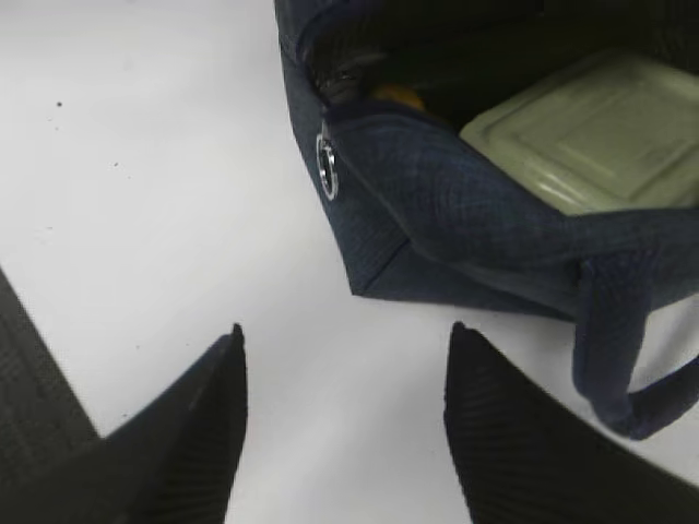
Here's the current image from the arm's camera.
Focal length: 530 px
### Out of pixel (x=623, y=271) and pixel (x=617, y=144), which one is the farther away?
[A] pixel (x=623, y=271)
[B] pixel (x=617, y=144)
B

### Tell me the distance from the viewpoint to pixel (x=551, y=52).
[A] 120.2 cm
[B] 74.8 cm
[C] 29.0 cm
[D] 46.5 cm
C

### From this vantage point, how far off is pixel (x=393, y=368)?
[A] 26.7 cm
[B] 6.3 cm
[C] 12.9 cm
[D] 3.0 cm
A

